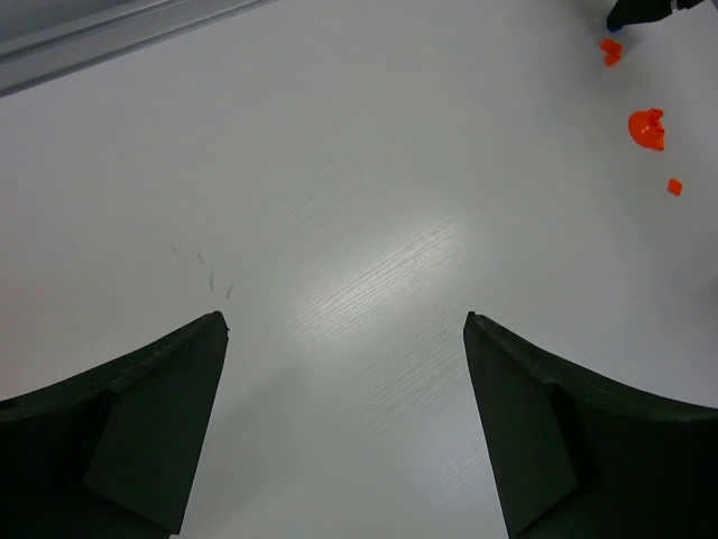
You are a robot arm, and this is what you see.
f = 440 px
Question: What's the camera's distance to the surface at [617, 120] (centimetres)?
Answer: 51.2 centimetres

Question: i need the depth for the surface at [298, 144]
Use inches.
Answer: 16.1 inches

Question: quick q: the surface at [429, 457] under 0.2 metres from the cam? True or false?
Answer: False

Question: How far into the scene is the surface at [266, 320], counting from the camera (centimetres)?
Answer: 37.1 centimetres

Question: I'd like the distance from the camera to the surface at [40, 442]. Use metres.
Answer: 0.065 metres

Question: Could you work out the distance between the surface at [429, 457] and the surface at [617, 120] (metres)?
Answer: 0.436 metres

